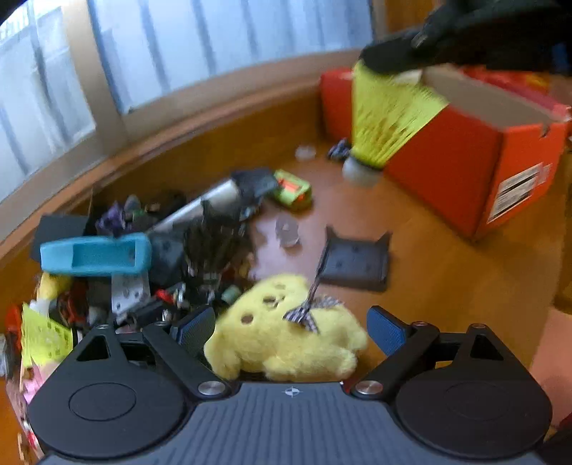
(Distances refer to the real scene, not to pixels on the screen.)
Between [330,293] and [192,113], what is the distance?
1.225 feet

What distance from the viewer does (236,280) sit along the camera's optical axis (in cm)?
21.4

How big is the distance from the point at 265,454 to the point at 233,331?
0.117 meters

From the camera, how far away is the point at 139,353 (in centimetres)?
8.1

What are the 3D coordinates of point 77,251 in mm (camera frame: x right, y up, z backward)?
(-206, -6, -194)

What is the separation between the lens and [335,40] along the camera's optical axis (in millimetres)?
602

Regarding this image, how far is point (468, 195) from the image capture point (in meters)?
0.210

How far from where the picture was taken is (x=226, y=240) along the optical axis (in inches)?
7.79

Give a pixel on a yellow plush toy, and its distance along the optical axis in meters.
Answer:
[282,340], 0.145 meters

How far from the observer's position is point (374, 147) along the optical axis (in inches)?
5.77

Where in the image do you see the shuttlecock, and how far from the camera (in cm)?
(385,118), 13.4 cm

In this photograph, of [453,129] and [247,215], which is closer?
[453,129]

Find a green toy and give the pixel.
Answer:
[291, 188]

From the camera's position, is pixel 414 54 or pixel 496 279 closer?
pixel 414 54

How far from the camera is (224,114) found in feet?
1.133

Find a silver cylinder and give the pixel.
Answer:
(224, 194)

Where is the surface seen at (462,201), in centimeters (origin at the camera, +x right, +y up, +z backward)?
(16.6, 4.2, -22.2)

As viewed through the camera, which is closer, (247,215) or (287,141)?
(247,215)

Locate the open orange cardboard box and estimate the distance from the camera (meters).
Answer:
(460, 157), 0.201 meters

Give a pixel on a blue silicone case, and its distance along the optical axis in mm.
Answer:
(96, 254), 195 mm

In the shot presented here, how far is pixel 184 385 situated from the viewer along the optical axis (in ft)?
0.198

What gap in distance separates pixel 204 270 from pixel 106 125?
324 mm

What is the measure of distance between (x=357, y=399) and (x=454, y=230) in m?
0.248
